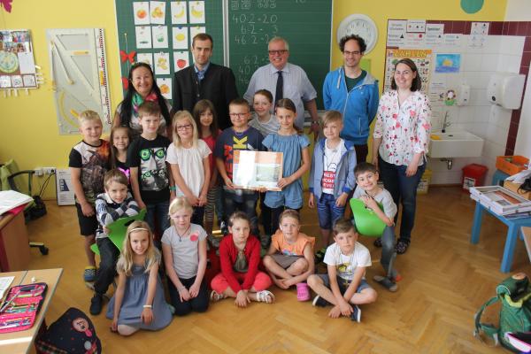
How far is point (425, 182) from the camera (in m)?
5.516
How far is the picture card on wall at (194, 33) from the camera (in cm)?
478.5
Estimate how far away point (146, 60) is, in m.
4.863
